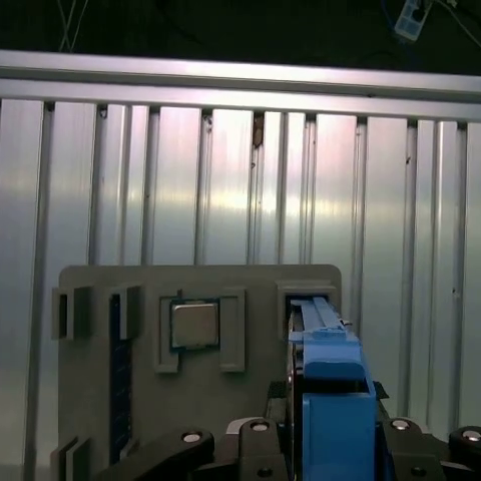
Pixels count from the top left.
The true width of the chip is 3 cm.
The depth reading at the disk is 12 cm.
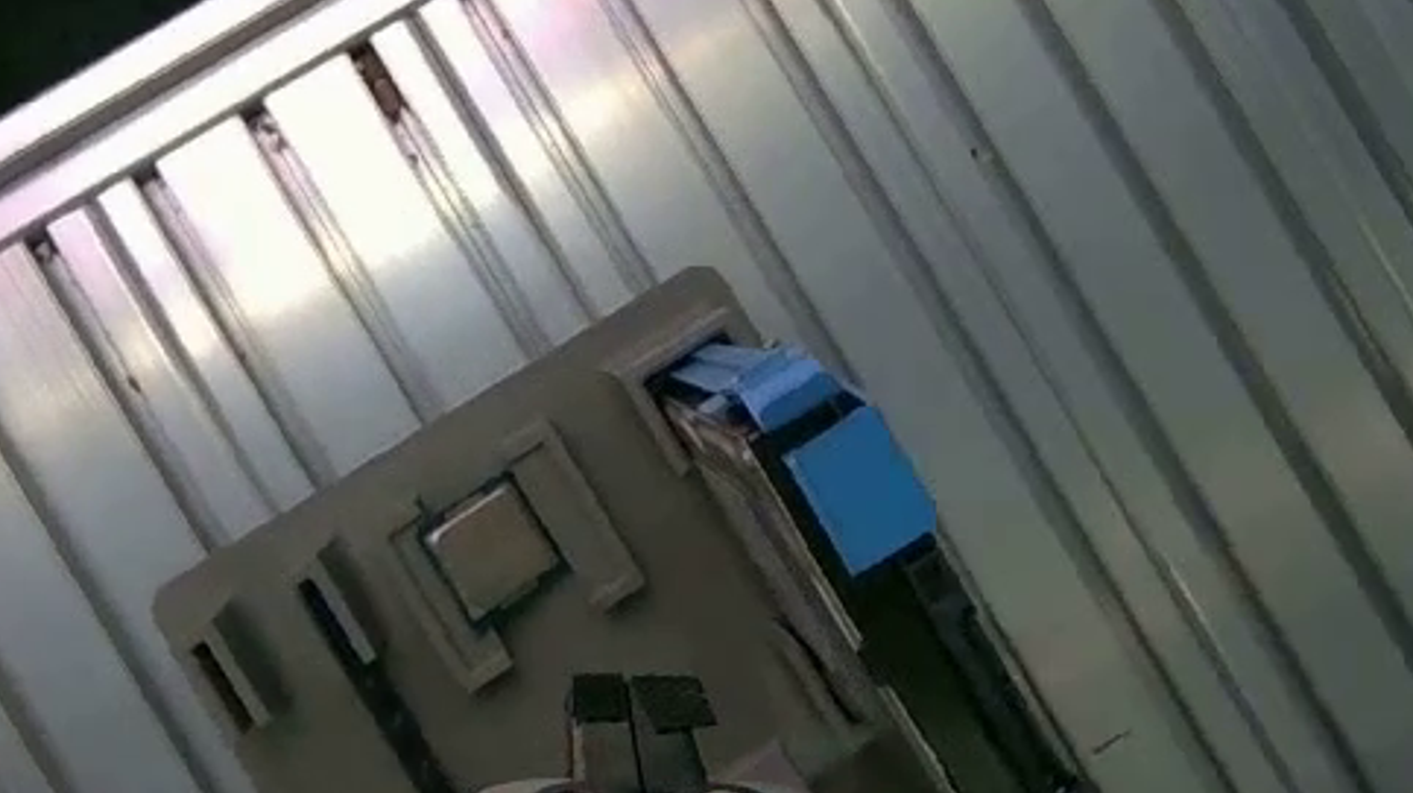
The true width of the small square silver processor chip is 3 cm.
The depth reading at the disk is 22 cm.
